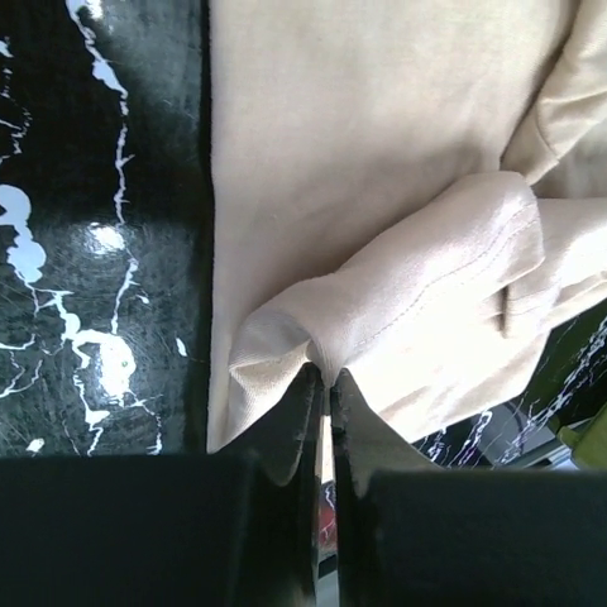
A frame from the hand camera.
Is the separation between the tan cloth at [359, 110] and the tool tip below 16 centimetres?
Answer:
yes
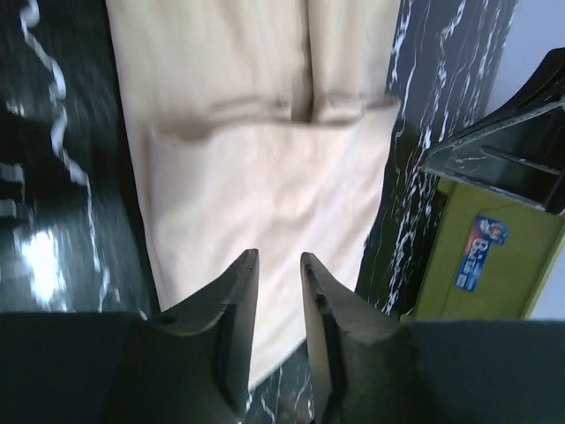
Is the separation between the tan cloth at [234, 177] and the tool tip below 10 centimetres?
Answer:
yes
